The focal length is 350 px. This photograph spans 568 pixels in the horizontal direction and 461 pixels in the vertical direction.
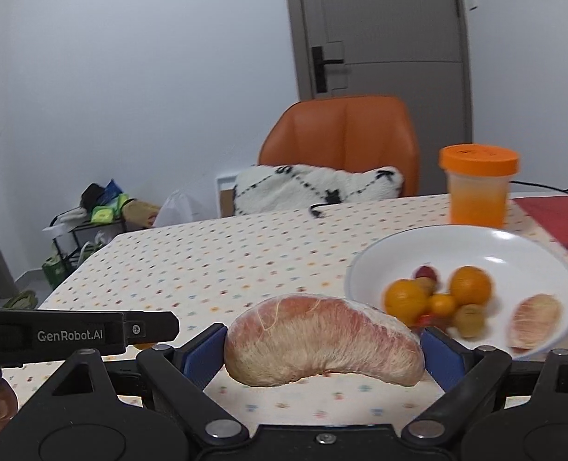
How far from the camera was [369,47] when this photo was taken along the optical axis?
1.454 m

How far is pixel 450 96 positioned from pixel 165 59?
1458 mm

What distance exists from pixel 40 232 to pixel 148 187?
1051mm

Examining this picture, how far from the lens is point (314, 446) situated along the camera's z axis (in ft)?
0.168

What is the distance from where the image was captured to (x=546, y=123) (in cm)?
89.1

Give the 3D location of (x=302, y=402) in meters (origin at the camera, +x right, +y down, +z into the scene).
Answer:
(0.010, 0.118, 0.217)

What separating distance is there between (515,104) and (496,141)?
25.2cm

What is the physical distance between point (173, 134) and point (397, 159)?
4.244ft

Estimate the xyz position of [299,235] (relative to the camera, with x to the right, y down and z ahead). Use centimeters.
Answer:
(2.1, 0.7, 47.2)

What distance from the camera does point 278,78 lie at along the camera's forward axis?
61.92 inches

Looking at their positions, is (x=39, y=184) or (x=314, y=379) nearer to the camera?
(x=314, y=379)

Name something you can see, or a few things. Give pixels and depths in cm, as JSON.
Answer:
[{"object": "orange chair", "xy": [344, 140], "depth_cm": 95.7}, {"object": "white plate", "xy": [525, 245], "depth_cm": 27.7}, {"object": "green-brown fruit", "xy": [468, 319], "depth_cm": 22.3}, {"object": "orange-lidded cup", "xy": [477, 184], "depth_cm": 34.9}, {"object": "large peeled pomelo segment", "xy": [323, 341], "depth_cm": 10.9}, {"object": "white cushion", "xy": [315, 186], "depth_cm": 88.0}]

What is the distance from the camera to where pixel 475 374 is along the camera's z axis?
0.070 metres

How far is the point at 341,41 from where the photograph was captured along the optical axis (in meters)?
1.457

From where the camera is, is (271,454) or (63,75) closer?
(271,454)

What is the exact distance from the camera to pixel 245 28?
4.860ft

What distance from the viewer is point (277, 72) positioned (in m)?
1.560

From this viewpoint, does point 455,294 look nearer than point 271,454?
No
